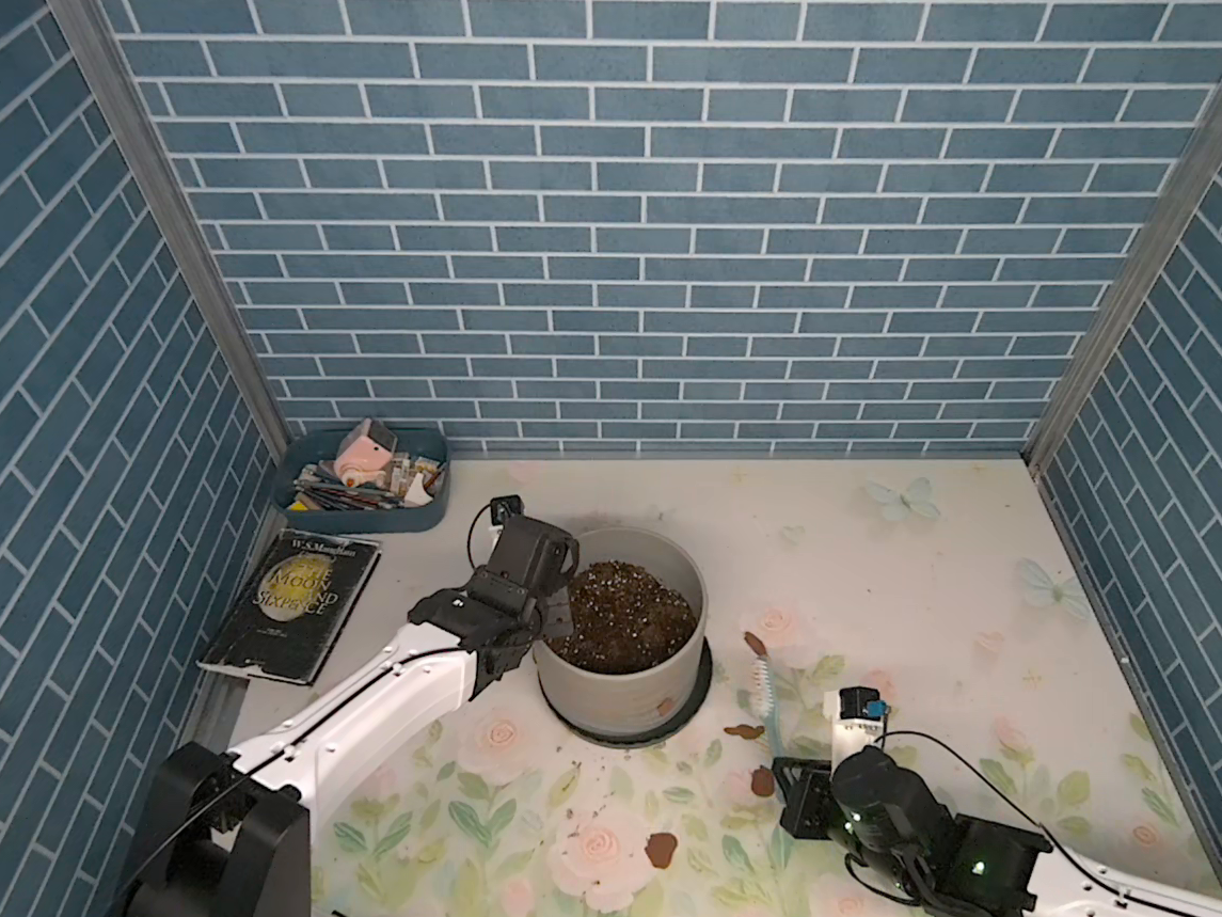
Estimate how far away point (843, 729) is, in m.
0.748
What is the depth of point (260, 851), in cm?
41.9
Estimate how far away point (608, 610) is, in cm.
93.1
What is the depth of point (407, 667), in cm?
55.3
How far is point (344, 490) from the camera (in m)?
1.139
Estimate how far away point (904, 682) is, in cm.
98.7
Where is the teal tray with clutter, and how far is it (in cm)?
(364, 477), 112.9 cm
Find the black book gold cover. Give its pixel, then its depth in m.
(280, 627), 1.012 m
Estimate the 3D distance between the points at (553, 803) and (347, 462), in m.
0.571
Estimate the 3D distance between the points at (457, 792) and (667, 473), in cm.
56.1
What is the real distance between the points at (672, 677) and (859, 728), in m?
0.187
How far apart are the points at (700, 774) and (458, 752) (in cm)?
28.6
